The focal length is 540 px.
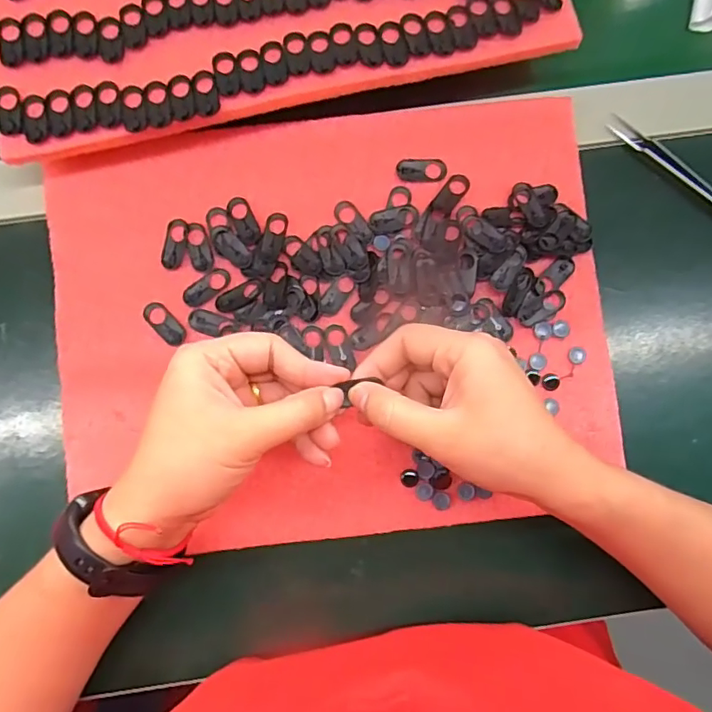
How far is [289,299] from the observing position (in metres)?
0.341

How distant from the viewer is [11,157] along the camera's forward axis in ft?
1.099

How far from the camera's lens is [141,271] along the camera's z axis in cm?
34.9

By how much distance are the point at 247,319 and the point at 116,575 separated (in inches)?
6.26

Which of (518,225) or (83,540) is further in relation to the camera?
(518,225)

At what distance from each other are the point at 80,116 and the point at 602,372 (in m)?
0.349

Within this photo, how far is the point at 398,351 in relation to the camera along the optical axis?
281mm

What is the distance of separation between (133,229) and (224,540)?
201 millimetres

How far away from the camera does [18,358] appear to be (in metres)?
0.355

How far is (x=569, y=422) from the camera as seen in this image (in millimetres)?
328

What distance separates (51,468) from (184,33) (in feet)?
0.920

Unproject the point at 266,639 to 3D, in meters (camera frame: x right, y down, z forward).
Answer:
(-0.056, 0.178, 0.334)

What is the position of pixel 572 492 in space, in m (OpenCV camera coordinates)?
(0.100, 0.063, 0.239)

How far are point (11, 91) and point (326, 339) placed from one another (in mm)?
231

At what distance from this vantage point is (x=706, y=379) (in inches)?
13.23

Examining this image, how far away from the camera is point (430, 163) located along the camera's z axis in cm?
35.1

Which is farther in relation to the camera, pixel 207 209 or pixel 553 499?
pixel 207 209

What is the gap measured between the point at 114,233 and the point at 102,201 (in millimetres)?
23

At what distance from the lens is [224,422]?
0.248 metres

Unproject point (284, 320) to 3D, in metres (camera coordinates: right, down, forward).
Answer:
(-0.044, -0.022, 0.340)

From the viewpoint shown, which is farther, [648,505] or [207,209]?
[207,209]
